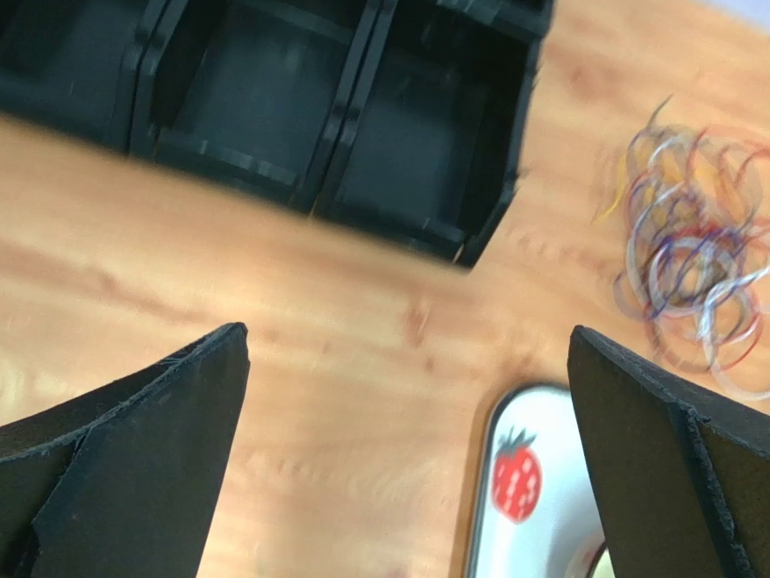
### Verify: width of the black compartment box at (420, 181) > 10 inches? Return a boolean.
false

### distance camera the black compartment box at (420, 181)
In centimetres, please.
approximately 44.8 centimetres

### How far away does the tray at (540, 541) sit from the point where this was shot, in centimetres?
approximately 40.4 centimetres

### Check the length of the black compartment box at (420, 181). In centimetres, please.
approximately 17.5 centimetres

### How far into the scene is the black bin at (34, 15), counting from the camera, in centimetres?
approximately 39.0 centimetres

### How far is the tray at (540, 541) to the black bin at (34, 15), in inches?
approximately 20.1 inches

